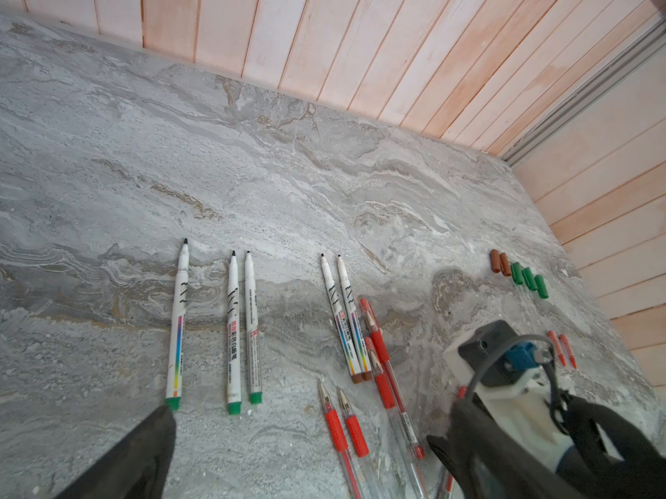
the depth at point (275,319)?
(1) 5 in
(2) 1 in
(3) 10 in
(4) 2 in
3
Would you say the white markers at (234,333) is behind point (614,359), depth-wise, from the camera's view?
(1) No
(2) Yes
1
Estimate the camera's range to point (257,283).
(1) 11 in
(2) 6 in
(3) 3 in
1
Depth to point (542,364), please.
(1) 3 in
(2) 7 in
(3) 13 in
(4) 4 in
2
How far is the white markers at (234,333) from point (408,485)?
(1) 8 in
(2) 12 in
1
